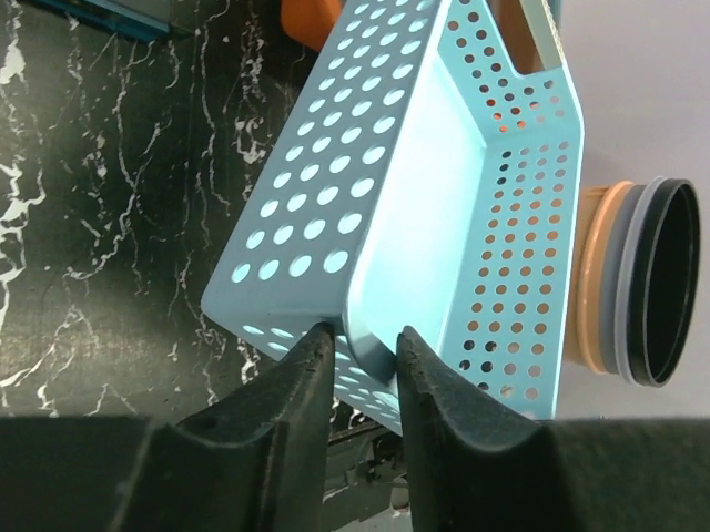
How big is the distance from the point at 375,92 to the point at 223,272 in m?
0.10

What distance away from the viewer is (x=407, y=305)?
0.939 feet

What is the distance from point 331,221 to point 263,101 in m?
0.34

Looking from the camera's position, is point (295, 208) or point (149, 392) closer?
point (295, 208)

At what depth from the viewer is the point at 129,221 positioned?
1.282 feet

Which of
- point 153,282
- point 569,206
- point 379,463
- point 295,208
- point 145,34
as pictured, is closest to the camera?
point 295,208

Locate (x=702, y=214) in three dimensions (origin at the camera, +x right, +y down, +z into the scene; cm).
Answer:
(52.7, -7.8, 70.3)

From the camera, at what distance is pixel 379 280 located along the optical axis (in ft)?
0.88

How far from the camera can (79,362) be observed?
376 millimetres

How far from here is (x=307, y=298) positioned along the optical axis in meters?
0.15

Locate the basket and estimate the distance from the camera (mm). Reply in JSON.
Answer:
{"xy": [419, 188], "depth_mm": 316}

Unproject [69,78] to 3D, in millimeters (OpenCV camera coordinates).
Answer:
(-205, -135, 350)

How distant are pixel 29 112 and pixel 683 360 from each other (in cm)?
86.8

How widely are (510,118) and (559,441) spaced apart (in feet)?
1.24

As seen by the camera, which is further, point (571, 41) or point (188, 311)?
point (571, 41)

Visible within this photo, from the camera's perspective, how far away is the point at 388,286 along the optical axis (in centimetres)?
27.4

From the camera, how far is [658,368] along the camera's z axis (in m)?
0.56

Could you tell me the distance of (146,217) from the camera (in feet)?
1.32
